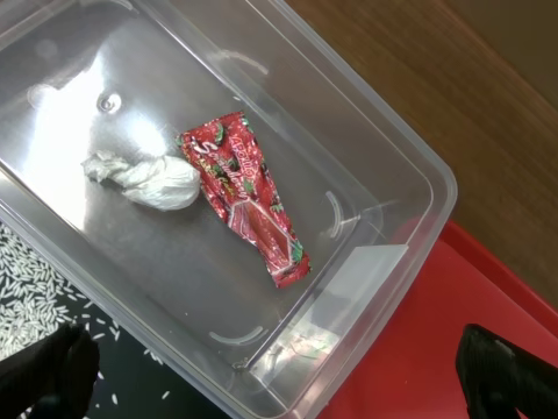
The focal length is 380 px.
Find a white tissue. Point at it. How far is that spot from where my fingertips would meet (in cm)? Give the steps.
Where the fingertips would meet: pixel (274, 344), depth ≈ 9.5 cm
White tissue: pixel (158, 180), depth ≈ 24.5 cm
Forward = object depth − fingertip depth = 24.5 − 9.5 = 15.0 cm
Right of the fingertips ≈ -7.6 cm
Down from the fingertips ≈ -5.3 cm
Distance = √(forward² + right² + down²) = √(15.0² + (-7.6)² + (-5.3)²) = 17.6 cm
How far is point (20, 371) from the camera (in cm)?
6.9
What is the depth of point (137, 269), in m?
0.265
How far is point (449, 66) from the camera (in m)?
0.391
